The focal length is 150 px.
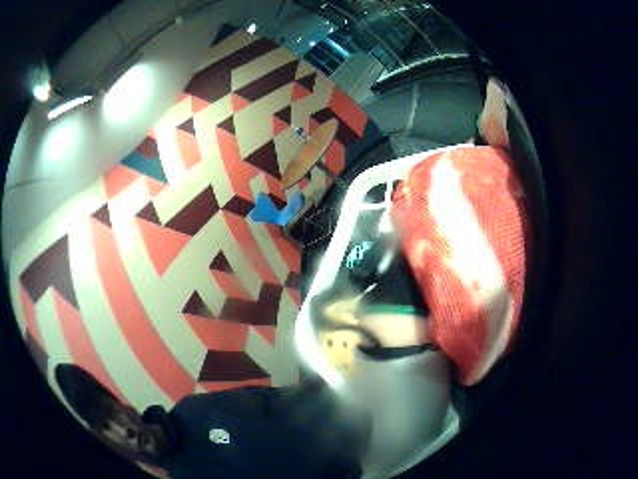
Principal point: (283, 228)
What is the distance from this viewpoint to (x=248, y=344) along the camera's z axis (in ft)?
3.67

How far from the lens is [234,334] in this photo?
111.7cm

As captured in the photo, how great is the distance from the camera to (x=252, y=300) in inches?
58.73

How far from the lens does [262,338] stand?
1.25 metres
